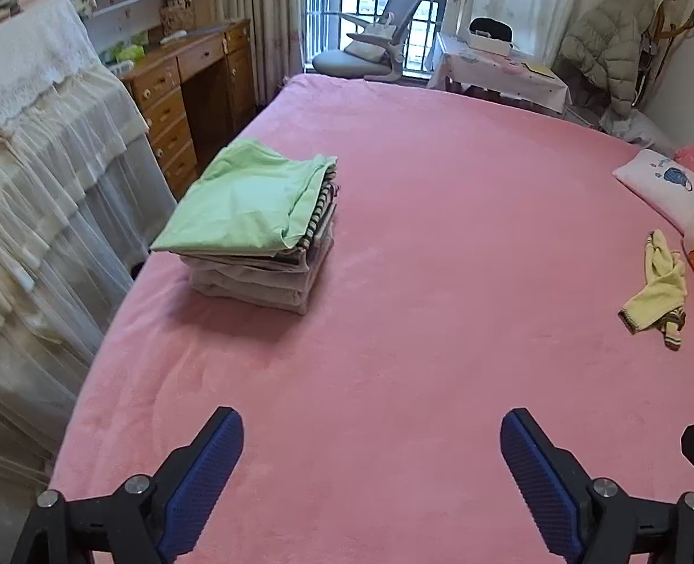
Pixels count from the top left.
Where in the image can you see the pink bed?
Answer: (428, 330)
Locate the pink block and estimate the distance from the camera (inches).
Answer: This image doesn't seem to have a pink block in it.
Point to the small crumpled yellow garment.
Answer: (656, 286)
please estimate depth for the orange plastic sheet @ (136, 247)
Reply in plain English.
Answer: I don't see an orange plastic sheet.
